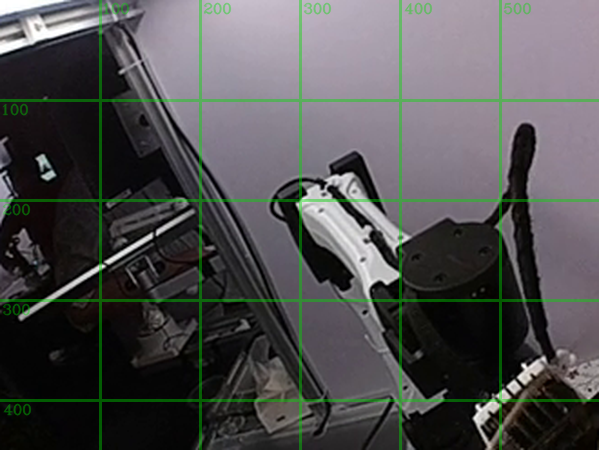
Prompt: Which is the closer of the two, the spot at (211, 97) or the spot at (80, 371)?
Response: the spot at (211, 97)

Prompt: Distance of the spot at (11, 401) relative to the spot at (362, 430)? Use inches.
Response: 118.6 in

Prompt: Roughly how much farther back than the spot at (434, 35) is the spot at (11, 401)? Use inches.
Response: 99.0 in

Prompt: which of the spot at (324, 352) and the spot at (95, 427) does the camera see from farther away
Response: the spot at (95, 427)

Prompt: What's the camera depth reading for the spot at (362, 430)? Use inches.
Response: 37.6 in

